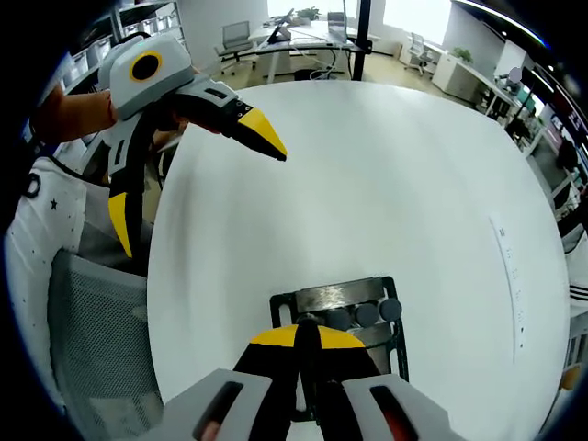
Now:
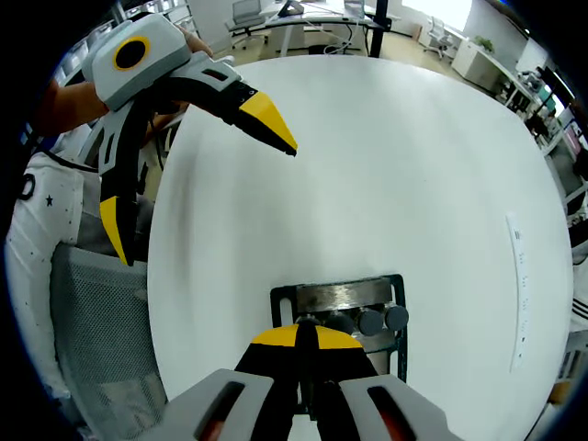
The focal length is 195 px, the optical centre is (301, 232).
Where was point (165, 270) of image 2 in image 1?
[164, 281]
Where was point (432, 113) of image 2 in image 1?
[413, 127]
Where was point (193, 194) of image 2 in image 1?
[191, 209]
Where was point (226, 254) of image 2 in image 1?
[224, 263]
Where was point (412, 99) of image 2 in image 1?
[393, 116]
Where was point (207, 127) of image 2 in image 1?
[203, 146]
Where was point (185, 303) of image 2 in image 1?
[183, 313]
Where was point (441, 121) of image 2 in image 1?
[422, 134]
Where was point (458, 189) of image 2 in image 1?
[441, 195]
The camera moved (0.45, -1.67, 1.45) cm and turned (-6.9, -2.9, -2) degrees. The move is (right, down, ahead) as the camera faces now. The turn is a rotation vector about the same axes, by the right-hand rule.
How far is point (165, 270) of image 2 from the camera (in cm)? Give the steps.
Same point in image 1: (164, 281)
Lens distortion: too large to triangulate
Depth by eye ~ 20.8 cm
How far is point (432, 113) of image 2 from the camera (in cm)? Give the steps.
Same point in image 1: (413, 127)
Lens distortion: too large to triangulate
Depth by eye ~ 25.8 cm
